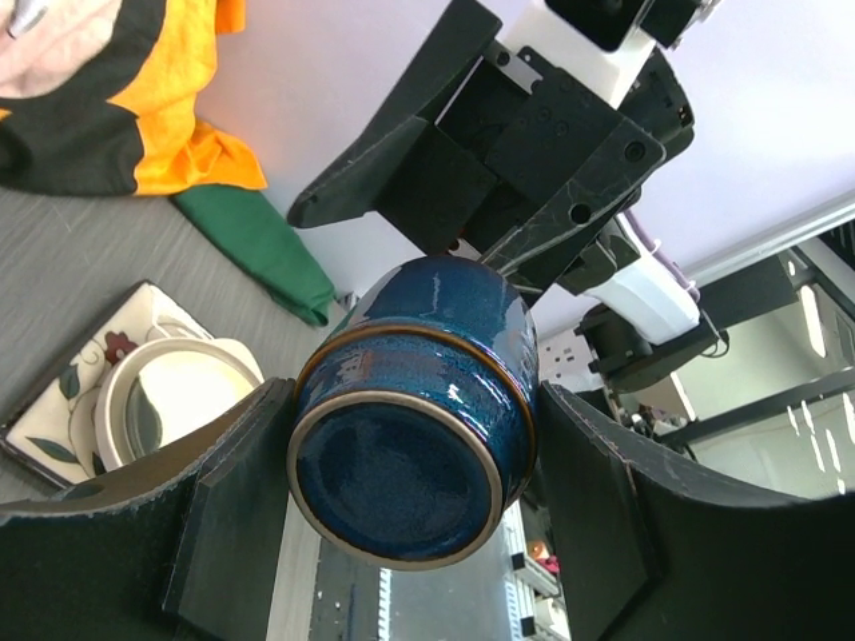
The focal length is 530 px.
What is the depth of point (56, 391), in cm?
38.8
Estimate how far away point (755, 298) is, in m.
1.01
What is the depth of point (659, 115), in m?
0.28
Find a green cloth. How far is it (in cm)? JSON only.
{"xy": [235, 219], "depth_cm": 67.5}
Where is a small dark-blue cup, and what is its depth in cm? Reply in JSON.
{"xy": [414, 444], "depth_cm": 11.3}
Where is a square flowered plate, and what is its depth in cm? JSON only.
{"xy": [48, 434], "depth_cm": 37.3}
